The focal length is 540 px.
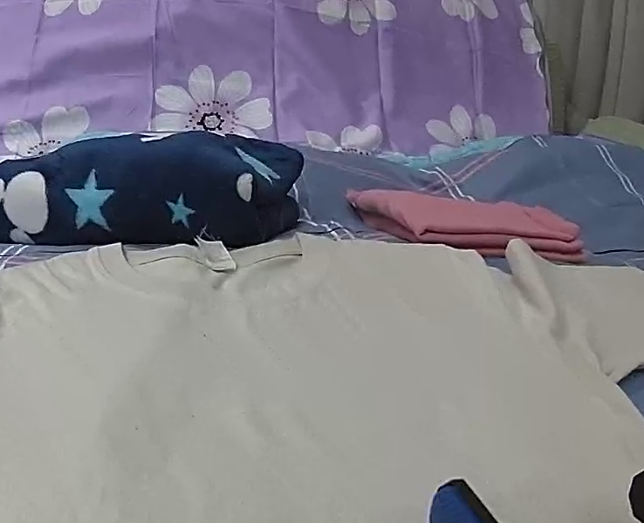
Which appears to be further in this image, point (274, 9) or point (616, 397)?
point (274, 9)

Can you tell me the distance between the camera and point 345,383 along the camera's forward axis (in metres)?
0.294

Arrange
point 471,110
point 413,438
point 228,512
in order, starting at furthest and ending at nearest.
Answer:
point 471,110
point 413,438
point 228,512

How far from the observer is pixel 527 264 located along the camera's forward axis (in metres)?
0.419

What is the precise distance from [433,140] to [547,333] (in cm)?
90.2

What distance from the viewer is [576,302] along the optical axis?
409mm

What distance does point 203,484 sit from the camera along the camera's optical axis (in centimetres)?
21.4

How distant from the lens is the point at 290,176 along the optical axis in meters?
0.579

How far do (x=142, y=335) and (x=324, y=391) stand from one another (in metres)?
0.115

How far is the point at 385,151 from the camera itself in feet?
3.660

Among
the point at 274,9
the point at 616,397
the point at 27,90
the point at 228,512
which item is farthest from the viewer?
the point at 274,9

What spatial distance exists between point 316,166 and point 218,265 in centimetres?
41.4

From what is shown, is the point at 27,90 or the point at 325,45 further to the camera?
the point at 325,45

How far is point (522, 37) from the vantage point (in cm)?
128.5

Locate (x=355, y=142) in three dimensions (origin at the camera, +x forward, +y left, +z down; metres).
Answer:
(1.099, -0.075, -0.246)

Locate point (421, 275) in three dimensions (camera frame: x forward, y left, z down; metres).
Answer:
(0.424, -0.079, 0.010)

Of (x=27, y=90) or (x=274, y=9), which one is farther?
(x=274, y=9)

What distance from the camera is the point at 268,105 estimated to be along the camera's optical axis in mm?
1079

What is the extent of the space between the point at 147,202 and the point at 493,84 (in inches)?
42.14

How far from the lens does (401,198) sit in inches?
22.42

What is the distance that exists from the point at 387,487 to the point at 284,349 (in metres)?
0.115

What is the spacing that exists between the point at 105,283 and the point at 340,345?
173 millimetres

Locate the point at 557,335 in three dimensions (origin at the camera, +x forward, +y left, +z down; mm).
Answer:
(355, -169, 46)
